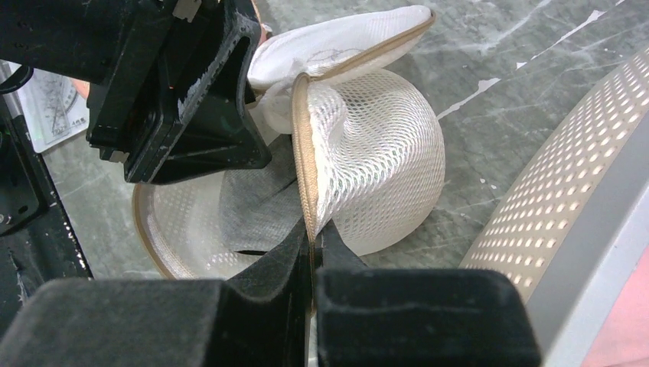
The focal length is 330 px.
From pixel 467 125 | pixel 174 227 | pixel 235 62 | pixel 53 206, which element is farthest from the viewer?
pixel 53 206

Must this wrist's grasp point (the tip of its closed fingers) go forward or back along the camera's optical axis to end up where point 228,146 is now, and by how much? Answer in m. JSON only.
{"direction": "forward", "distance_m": 0.035}

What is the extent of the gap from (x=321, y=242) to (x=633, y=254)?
0.093 meters

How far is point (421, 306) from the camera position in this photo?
1.25 inches

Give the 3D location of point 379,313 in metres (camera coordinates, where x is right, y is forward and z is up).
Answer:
(0.005, 0.031, -0.013)

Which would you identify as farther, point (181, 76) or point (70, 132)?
point (70, 132)

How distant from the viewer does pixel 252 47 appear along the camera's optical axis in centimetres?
12.5

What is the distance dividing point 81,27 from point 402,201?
174mm

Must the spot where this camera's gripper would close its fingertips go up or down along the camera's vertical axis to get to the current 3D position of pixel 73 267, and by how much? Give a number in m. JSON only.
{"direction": "down", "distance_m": 0.066}

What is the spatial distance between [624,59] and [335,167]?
321mm

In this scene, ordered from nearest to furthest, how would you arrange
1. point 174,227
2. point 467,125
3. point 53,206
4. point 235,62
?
point 235,62 < point 174,227 < point 467,125 < point 53,206

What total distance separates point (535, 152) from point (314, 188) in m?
0.247

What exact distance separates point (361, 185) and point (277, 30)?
0.255m

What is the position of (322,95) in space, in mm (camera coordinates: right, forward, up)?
(-4, 176, 46)

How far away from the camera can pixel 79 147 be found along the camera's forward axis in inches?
13.76

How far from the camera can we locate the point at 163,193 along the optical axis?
0.739 ft

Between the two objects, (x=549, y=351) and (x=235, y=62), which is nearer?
(x=549, y=351)

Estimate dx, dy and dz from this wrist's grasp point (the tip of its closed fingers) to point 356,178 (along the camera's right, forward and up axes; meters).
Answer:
(0.018, 0.007, 0.020)

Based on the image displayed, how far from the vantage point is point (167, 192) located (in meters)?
0.226

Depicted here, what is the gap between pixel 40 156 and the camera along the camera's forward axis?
352mm

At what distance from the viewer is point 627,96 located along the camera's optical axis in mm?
180

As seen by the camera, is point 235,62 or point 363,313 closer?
point 363,313

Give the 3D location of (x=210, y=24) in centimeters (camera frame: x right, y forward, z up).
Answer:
(-4.4, 12.0, 5.7)

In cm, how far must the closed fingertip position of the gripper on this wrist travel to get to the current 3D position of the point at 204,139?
7.6

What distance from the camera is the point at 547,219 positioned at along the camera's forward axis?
0.519 feet

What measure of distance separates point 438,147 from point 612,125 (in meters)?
0.090

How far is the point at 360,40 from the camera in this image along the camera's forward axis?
0.698 feet
